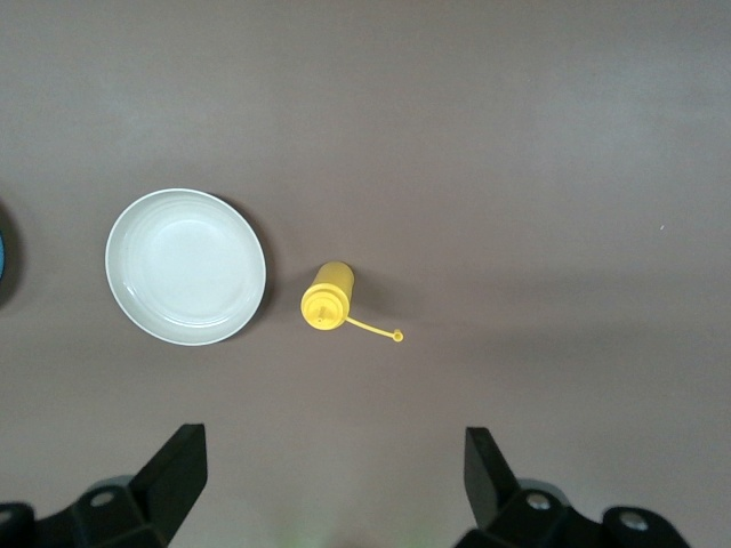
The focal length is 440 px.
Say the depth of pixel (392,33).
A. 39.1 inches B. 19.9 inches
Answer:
B. 19.9 inches
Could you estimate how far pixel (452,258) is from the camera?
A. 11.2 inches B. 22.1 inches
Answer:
B. 22.1 inches
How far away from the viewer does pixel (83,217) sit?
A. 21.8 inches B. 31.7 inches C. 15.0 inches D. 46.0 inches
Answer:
A. 21.8 inches
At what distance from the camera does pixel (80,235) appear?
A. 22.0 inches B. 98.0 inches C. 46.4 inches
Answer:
A. 22.0 inches
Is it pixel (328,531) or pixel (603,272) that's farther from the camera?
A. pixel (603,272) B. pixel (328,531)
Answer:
B. pixel (328,531)
